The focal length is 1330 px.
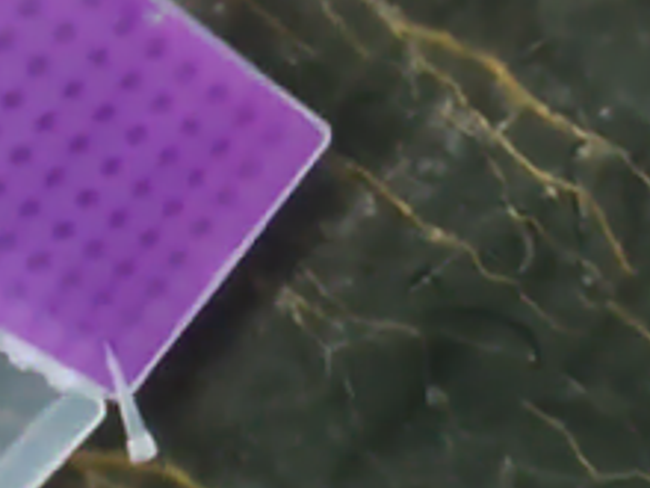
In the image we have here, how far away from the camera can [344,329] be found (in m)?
0.389

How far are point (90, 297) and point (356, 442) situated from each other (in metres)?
0.126

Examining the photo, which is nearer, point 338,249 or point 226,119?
point 226,119

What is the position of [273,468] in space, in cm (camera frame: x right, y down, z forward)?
(-1.5, 6.7, 39.8)

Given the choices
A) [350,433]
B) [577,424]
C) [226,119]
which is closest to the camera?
[226,119]

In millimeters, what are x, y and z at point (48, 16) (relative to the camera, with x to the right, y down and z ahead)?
(-58, -48, 279)

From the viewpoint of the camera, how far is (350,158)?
0.368 m

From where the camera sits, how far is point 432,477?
420 millimetres

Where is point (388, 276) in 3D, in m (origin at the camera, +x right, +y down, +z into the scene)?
(0.018, 0.009, 0.387)

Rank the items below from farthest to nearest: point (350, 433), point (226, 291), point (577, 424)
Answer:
1. point (577, 424)
2. point (350, 433)
3. point (226, 291)

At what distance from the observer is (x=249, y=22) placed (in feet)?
1.124

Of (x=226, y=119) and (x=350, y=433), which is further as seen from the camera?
(x=350, y=433)

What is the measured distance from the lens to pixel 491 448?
42.4 cm

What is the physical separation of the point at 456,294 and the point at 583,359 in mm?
55

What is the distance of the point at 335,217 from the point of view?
0.373 m

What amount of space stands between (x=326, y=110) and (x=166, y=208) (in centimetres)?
7.2

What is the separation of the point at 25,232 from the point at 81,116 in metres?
0.029

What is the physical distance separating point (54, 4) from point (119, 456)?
14.8 centimetres

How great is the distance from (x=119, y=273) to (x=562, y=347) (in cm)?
16.8

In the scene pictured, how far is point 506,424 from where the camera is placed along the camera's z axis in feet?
1.388

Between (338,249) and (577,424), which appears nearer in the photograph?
(338,249)

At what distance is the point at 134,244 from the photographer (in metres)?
0.305

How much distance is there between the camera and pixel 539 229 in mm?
399
